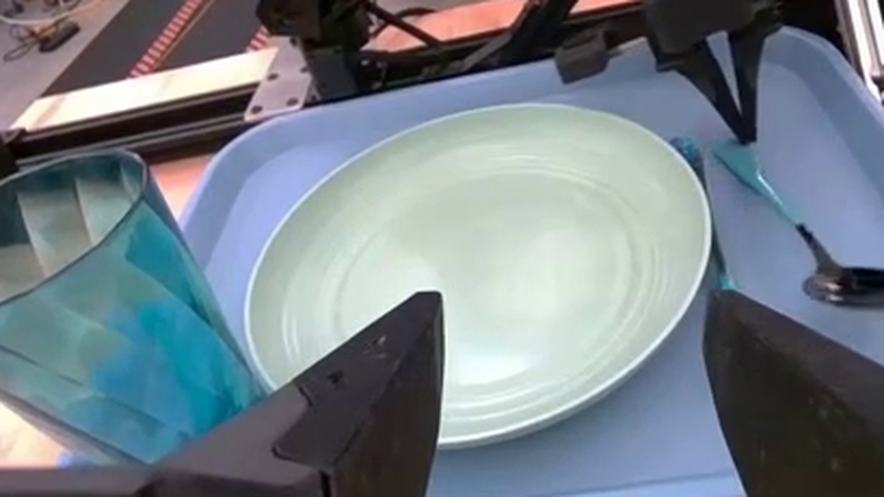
Prompt: Answer true or false: in the wrist camera view, the gripper is to the right of the cup.
Response: true

Prompt: If you covered the right half of this photo with your hand, would most of the cup still be visible?
Response: yes

